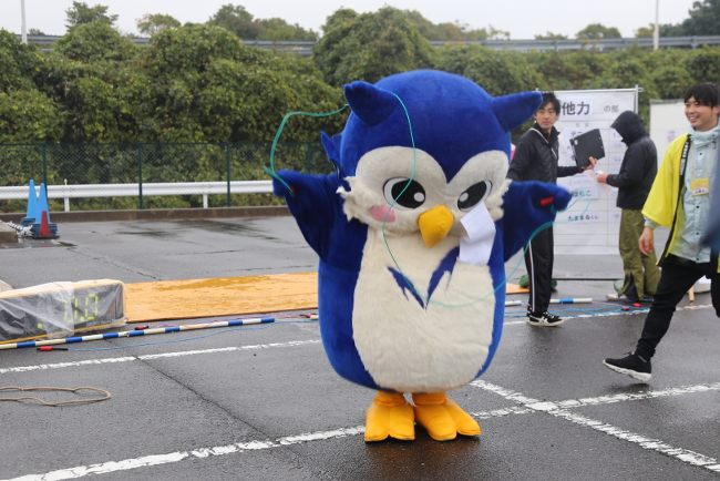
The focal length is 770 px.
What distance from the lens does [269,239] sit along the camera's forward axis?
14.0 meters

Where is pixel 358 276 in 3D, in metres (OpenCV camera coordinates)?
(-0.01, 0.18, 3.77)

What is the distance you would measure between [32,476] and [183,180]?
16.7 m

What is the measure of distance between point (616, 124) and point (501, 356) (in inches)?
122

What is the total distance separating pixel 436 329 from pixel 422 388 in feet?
1.00

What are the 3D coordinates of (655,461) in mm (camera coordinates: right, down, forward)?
(1429, 1070, 3752)

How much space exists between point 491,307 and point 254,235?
11.3m

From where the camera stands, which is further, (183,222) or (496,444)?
(183,222)

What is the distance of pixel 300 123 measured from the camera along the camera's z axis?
23312mm

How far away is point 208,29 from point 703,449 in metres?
20.6

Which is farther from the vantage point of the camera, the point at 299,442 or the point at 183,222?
the point at 183,222

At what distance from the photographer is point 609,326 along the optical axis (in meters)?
6.93

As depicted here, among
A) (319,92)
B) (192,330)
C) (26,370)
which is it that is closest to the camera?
(26,370)

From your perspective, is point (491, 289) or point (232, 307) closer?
point (491, 289)

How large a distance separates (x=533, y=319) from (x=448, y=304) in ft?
11.1

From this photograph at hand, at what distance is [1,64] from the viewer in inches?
782

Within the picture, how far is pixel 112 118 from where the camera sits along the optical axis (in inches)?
827

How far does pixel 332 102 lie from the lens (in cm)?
2355

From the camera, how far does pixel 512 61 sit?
2825 cm

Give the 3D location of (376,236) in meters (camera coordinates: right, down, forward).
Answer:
(0.08, -0.02, 3.74)

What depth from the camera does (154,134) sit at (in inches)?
846

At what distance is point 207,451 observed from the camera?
386 cm

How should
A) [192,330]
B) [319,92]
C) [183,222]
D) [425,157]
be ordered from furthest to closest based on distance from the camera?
[319,92]
[183,222]
[192,330]
[425,157]
